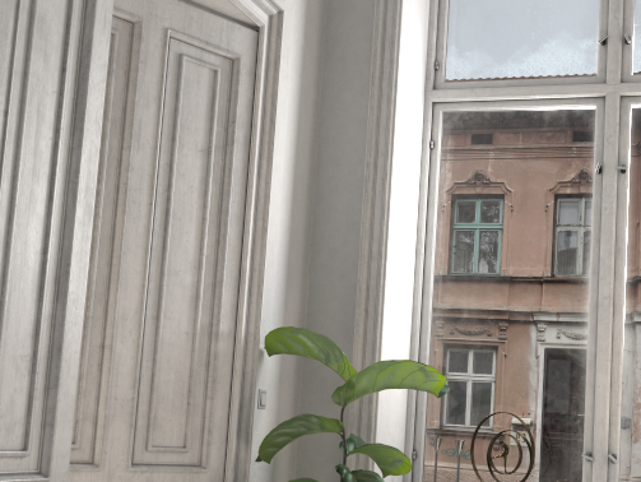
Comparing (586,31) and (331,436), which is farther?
(586,31)

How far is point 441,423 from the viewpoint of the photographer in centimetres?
527

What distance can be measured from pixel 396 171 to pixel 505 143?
0.63m

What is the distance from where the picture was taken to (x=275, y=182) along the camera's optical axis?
4.71 metres

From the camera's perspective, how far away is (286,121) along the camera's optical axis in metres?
4.81

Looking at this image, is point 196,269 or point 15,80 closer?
point 15,80

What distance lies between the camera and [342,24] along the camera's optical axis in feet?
17.1

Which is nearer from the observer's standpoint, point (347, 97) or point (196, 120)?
point (196, 120)

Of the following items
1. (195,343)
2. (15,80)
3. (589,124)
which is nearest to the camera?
(15,80)

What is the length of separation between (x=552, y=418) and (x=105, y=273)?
2.25 meters

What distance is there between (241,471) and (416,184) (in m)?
1.74

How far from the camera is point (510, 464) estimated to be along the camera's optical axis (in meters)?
5.13

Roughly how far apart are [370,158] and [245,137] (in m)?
0.77

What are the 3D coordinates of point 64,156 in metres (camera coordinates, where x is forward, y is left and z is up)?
(3.29, 0.75, 0.25)

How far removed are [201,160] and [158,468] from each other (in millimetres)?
1167

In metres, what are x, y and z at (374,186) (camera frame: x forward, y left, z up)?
(5.03, -0.24, 0.24)

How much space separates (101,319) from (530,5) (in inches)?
108

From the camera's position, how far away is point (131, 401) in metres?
3.98

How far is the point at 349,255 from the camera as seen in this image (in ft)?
16.5

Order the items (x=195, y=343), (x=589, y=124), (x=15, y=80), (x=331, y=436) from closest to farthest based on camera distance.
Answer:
(x=15, y=80)
(x=195, y=343)
(x=331, y=436)
(x=589, y=124)

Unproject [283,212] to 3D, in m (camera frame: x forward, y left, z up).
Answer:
(4.79, 0.16, 0.12)

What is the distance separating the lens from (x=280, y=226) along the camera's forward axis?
15.6 ft

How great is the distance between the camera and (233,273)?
4.38 meters
